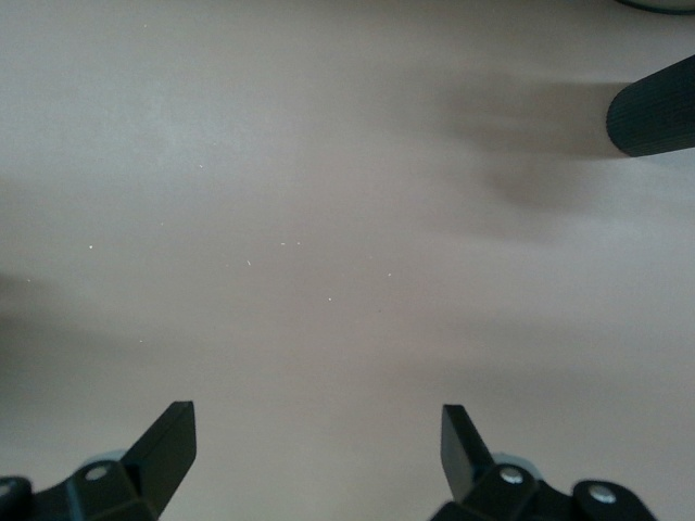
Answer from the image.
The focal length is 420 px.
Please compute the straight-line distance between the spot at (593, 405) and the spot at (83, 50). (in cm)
84.9

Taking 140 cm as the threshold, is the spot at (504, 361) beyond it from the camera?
No.

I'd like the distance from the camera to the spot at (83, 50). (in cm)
53.9

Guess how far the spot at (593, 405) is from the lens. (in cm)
60.1

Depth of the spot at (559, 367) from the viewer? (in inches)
23.4

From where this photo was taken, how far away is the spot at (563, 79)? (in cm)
54.1

